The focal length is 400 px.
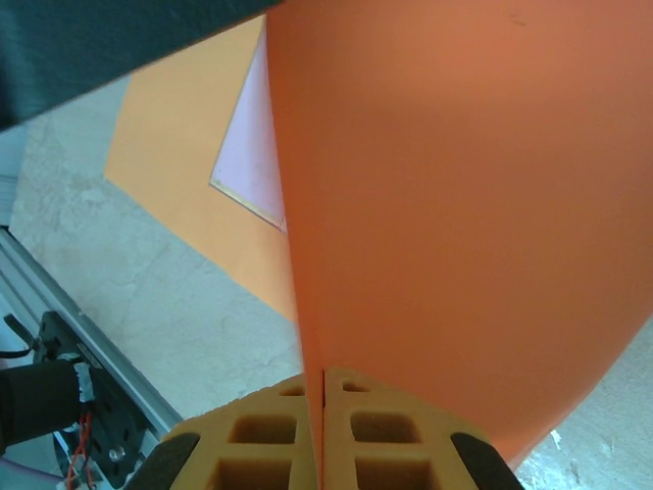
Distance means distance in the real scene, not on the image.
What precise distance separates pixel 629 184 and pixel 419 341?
0.335ft

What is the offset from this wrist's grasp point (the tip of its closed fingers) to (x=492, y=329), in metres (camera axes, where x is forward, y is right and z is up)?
(0.075, 0.070, -0.003)

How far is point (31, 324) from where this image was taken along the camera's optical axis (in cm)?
47.0

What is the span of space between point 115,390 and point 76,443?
0.078m

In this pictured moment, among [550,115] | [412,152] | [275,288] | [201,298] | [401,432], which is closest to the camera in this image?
[401,432]

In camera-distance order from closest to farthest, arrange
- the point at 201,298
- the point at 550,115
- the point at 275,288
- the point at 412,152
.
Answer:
the point at 550,115
the point at 412,152
the point at 275,288
the point at 201,298

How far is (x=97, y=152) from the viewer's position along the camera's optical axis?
0.389 metres

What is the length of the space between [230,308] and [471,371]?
16.4cm

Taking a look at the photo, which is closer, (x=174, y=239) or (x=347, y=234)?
(x=347, y=234)

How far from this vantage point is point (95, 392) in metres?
0.358

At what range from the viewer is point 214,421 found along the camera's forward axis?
6.8 cm

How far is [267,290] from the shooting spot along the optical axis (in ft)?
0.836

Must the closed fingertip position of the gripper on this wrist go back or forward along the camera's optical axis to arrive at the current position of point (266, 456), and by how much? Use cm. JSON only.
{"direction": "back", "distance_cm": 3.4}

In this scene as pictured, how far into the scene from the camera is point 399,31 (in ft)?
0.601

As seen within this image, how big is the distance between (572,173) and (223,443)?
15.6 centimetres

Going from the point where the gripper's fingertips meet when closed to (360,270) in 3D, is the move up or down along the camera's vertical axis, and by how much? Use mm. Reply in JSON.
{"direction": "up", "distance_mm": 21}

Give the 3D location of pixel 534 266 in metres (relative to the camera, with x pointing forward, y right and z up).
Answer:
(0.161, 0.085, -0.010)

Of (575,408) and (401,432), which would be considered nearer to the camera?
(401,432)

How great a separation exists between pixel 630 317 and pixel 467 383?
66 millimetres

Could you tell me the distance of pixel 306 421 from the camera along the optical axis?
68 mm

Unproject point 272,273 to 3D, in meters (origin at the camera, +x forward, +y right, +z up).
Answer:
(0.252, -0.032, -0.019)

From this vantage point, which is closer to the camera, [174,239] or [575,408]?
[575,408]

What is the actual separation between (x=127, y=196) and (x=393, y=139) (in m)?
0.267

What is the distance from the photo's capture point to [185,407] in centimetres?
30.1

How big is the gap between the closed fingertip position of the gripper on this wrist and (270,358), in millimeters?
167

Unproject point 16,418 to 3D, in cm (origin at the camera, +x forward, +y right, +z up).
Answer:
(31.3, -24.1, -13.8)

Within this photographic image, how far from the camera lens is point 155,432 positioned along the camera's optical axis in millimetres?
318
